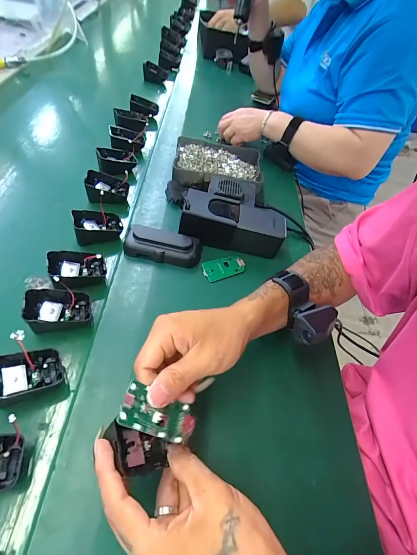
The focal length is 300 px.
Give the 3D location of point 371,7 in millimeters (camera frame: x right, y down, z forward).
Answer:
(298, -495, 557)

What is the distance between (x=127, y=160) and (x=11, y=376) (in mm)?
415

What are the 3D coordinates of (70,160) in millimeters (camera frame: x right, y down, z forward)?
(-467, -397, 1032)

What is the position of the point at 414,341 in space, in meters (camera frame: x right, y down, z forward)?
(0.215, 0.067, 0.316)

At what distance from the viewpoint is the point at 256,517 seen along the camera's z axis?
210mm

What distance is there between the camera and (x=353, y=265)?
0.38m

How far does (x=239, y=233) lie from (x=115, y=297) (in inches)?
7.70

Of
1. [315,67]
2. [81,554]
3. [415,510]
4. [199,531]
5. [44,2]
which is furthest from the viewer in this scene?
[44,2]

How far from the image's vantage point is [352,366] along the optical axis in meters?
0.45

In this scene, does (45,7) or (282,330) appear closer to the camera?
(282,330)

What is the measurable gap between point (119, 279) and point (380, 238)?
0.32m

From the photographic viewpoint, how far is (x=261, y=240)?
1.479 feet

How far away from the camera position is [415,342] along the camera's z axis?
315mm

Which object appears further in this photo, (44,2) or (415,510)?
(44,2)

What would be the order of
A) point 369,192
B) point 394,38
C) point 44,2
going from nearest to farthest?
point 394,38 < point 369,192 < point 44,2

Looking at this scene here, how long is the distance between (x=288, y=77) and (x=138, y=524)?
88.7cm

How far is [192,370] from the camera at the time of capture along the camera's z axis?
247 mm

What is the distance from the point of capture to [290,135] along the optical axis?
615 millimetres

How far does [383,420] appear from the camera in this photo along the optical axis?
1.189ft

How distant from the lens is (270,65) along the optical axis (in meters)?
0.79

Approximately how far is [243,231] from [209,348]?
230mm

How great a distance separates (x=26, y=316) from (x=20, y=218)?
0.691 feet

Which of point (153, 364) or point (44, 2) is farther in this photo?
point (44, 2)
